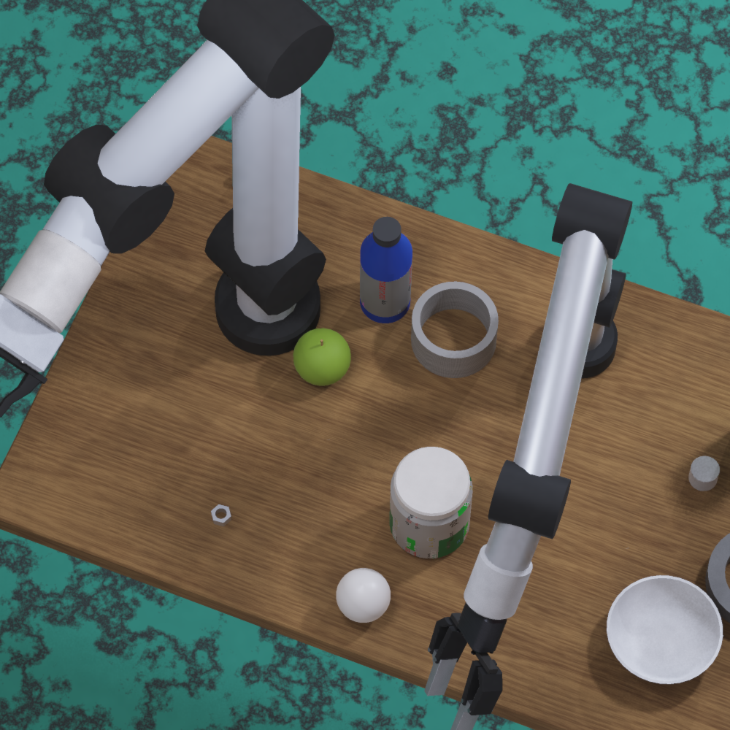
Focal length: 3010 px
Find the distance between the ball @ <363, 595> and the camera.
Approximately 3.10 meters.
Range to point <22, 442>?
Approximately 3.24 meters.
Compute the depth of the jar @ <430, 502> in camera coordinates.
Approximately 3.09 meters.
Please tell me the depth of the bottle @ <385, 272> as seen from the camera.
Approximately 3.20 meters.
Guess how far the bowl @ <664, 629> is from the lens.
Approximately 3.14 meters.
quick q: point <161, 511> under 7 meters from the cam?
Yep.
Next: point <63, 453> or point <3, 711>, which is closer to the camera?
Point <63, 453>.
